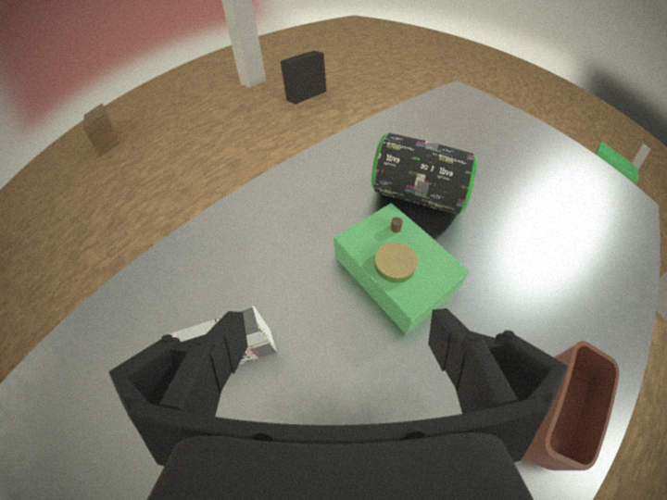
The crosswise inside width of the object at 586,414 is 5 centimetres.
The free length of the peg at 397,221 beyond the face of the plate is 1 centimetre.
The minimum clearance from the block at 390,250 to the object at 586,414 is 12 centimetres.
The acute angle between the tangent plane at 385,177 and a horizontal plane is 76 degrees.
